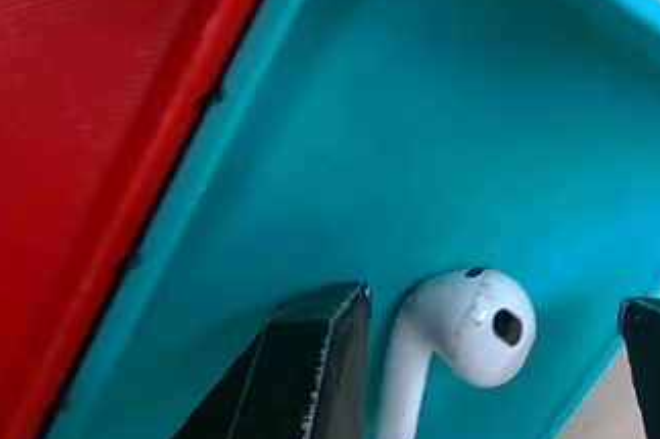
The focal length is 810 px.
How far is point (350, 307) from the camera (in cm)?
8.7
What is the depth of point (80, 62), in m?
0.08
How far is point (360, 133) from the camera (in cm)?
9.5
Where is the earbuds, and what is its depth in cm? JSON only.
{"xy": [468, 337], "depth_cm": 10.1}
